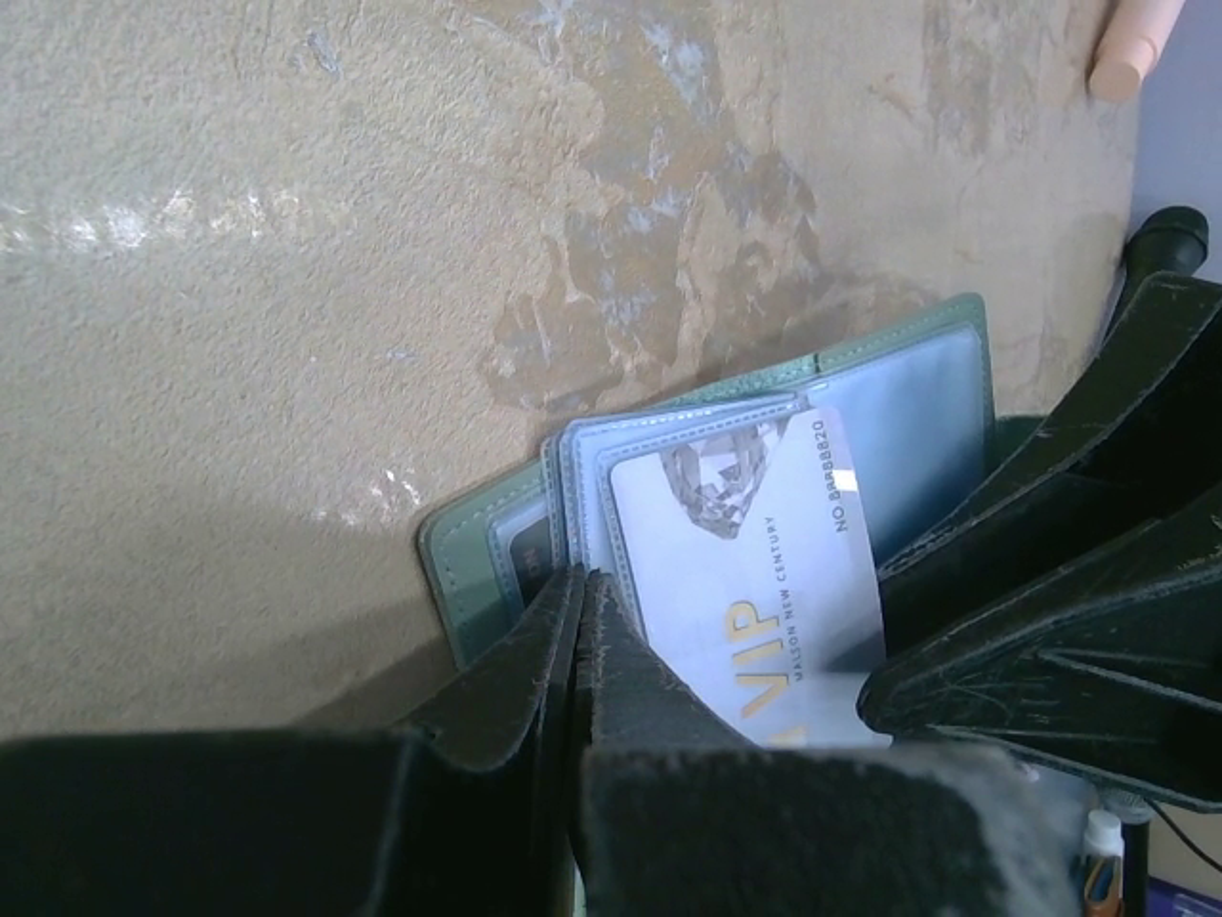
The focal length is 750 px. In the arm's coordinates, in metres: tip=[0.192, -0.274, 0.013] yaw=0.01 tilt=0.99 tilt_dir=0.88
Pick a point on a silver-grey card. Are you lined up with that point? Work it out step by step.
Silver-grey card: pixel (757, 554)
Going straight down, the gripper lands at: (549, 576)
Gap right in the picture ≈ 0.032 m
Gap up in the picture ≈ 0.004 m
Picture right, in the arm's axes = (cos(yaw), sin(yaw)) = (cos(0.01), sin(0.01)) = (1.000, 0.010)
Picture up, in the arm's axes = (-sin(yaw), cos(yaw)) = (-0.010, 1.000)
Move = gap right × picture right + gap up × picture up = 0.032 × (1.000, 0.010) + 0.004 × (-0.010, 1.000) = (0.032, 0.004) m
New position = tip + move = (0.192, -0.274) + (0.032, 0.004) = (0.224, -0.270) m
Distance to move = √(0.032² + 0.004²) = 0.032 m
Lined up (within 0.02 m)? 0.032 ≥ 0.02, so no
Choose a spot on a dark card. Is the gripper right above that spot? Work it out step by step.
Dark card: pixel (520, 558)
Going straight down, the gripper lands at: (549, 576)
Gap right in the picture ≈ -0.011 m
Gap up in the picture ≈ 0.007 m
Picture right, in the arm's axes = (cos(yaw), sin(yaw)) = (cos(0.01), sin(0.01)) = (1.000, 0.010)
Picture up, in the arm's axes = (-sin(yaw), cos(yaw)) = (-0.010, 1.000)
Move = gap right × picture right + gap up × picture up = -0.011 × (1.000, 0.010) + 0.007 × (-0.010, 1.000) = (-0.011, 0.007) m
New position = tip + move = (0.192, -0.274) + (-0.011, 0.007) = (0.181, -0.267) m
Distance to move = √((-0.011)² + 0.007²) = 0.013 m
Lined up (within 0.02 m)? 0.013 < 0.02, so yes
